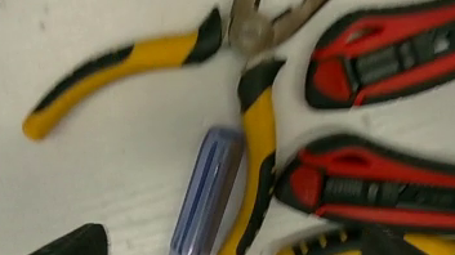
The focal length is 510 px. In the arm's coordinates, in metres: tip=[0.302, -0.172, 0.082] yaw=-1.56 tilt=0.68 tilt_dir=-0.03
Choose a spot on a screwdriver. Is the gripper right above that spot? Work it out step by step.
Screwdriver: pixel (221, 150)
Where the gripper would land: (235, 183)
Offset right in the image: about -0.006 m
Offset up in the image: about 0.016 m
Image right, in the arm's axes = (cos(yaw), sin(yaw)) = (cos(-1.56), sin(-1.56)) = (0.011, -1.000)
Image up, in the arm's axes = (-sin(yaw), cos(yaw)) = (1.000, 0.011)
Move = offset right * image right + offset up * image up = -0.006 * (0.011, -1.000) + 0.016 * (1.000, 0.011) = (0.016, 0.006) m
Target = tip + move = (0.302, -0.172) + (0.016, 0.006) = (0.318, -0.166) m
Distance to move = sqrt(0.016^2 + 0.006^2) = 0.017 m
Lined up (within 0.02 m)? 0.017 < 0.02, so yes
